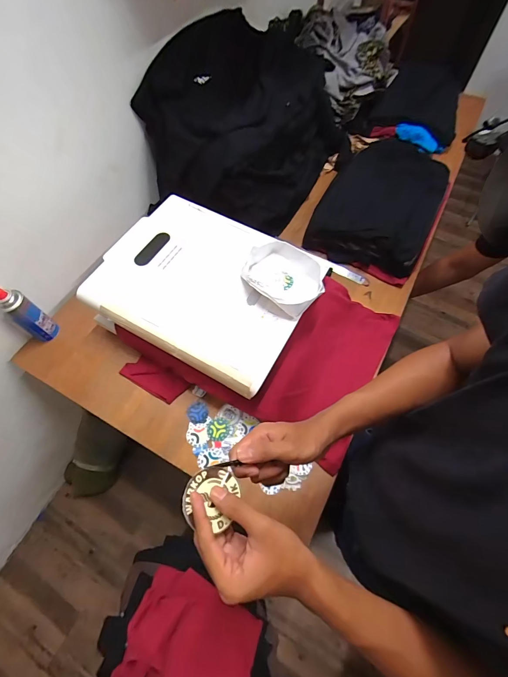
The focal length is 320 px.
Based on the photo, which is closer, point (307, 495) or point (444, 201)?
point (307, 495)

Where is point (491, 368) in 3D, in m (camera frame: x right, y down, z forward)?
(0.231, 0.029, 0.307)

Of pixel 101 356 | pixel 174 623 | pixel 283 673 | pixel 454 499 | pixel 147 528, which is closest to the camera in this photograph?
pixel 454 499

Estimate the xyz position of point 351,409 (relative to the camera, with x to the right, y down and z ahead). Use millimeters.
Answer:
(132, 96, 427)

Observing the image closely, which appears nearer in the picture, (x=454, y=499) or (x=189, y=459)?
(x=454, y=499)

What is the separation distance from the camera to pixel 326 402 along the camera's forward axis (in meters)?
0.801

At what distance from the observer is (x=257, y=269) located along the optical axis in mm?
778

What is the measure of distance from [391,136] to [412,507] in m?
1.520

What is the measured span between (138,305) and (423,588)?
2.283ft

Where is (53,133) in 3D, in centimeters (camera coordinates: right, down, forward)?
(-53.5, -54.7, 84.2)

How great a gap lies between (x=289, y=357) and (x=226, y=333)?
157mm

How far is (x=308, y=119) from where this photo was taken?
3.504 feet

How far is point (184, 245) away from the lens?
2.699 feet

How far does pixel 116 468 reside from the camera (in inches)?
56.70

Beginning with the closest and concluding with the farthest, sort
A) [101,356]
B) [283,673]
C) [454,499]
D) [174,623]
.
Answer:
1. [454,499]
2. [174,623]
3. [101,356]
4. [283,673]

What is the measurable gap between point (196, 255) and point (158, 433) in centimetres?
45.4

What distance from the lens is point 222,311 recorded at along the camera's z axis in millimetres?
744

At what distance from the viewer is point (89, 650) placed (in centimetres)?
118.8

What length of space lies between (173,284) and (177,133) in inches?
18.53

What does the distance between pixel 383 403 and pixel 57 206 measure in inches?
40.40

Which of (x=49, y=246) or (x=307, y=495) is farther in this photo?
(x=49, y=246)

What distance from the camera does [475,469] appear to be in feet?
0.945

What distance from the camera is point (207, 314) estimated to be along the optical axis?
0.744 m
